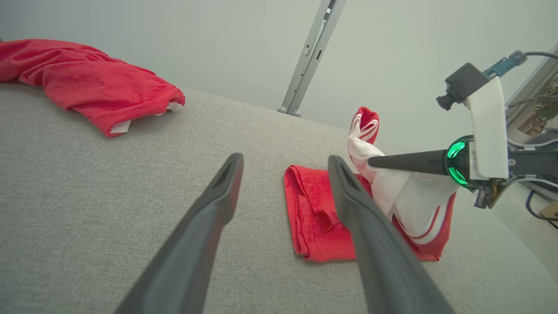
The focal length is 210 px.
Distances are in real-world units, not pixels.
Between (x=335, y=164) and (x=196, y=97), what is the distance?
1.361ft

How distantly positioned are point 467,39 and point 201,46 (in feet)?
3.52

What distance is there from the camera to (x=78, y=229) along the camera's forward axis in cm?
17.9

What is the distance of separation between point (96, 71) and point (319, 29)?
2.361 ft

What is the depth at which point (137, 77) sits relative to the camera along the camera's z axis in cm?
28.4

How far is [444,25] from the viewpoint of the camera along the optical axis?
31.88 inches

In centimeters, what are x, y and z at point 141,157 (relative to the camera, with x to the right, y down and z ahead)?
(-17.0, 1.0, 25.9)

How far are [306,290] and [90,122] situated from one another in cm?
34.0

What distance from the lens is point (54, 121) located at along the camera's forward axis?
0.26 m

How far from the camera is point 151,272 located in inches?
2.12

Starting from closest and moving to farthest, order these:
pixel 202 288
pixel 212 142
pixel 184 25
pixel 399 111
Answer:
pixel 202 288
pixel 212 142
pixel 184 25
pixel 399 111

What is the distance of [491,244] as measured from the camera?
1.284ft

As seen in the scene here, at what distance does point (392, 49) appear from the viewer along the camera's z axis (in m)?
0.84

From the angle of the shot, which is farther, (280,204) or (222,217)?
(280,204)

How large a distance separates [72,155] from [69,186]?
46 millimetres

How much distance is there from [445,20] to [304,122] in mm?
783

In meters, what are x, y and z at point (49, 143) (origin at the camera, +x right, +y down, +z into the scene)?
(-0.264, -0.007, 0.230)

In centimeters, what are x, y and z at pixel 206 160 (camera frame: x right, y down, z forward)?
(-10.0, 1.5, 29.3)

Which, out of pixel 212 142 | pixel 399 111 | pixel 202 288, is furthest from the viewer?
pixel 399 111

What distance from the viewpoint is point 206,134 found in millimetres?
337

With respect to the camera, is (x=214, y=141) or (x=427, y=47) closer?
(x=214, y=141)

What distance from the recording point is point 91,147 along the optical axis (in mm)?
245

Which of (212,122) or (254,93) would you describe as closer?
(212,122)
